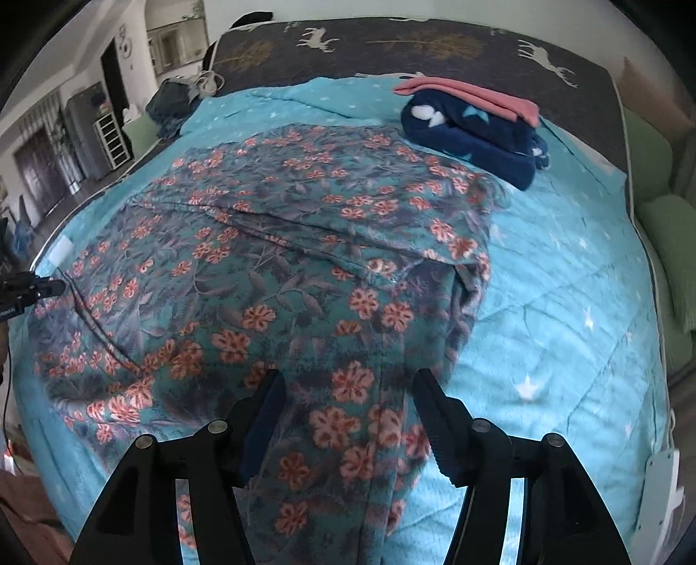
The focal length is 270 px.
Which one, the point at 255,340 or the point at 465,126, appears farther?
the point at 465,126

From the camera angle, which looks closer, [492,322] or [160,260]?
[492,322]

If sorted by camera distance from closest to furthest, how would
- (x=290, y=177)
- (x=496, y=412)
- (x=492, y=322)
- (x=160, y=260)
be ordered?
1. (x=496, y=412)
2. (x=492, y=322)
3. (x=160, y=260)
4. (x=290, y=177)

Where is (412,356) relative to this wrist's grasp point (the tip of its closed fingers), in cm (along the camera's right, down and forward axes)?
(3.1, -1.1, 0.5)

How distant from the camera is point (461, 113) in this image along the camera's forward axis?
0.831 ft

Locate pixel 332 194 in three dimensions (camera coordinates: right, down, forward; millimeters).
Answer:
(-15, -95, 213)

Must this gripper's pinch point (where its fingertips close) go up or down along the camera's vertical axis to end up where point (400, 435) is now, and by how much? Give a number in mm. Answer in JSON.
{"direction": "down", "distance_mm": 22}

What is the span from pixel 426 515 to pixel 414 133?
397mm

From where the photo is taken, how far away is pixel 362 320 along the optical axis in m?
0.149

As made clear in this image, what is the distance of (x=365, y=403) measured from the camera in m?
0.121

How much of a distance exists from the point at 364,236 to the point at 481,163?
0.774 ft

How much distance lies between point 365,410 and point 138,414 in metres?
0.136

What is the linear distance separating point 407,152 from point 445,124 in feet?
0.274

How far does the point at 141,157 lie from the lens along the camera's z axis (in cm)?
86.0

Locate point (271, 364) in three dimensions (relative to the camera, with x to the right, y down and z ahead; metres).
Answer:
(-0.040, 0.030, 0.133)

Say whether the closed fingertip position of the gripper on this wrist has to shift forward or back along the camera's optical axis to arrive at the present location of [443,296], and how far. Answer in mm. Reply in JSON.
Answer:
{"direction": "forward", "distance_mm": 27}

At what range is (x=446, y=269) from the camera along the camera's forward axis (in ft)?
0.540

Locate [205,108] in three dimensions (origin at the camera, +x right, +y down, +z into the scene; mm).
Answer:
(-645, -887, 821)

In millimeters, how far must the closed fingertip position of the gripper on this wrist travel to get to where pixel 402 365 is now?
26

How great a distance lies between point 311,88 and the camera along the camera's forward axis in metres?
0.655

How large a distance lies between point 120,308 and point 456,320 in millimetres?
250

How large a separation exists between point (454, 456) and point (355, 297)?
0.108 m

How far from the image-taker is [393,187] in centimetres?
21.2

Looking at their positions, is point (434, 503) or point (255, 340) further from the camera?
point (255, 340)

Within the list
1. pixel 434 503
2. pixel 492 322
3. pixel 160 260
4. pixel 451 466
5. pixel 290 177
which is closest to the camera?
pixel 451 466

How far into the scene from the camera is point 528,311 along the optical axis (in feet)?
0.562

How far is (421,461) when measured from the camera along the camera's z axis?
10.3 centimetres
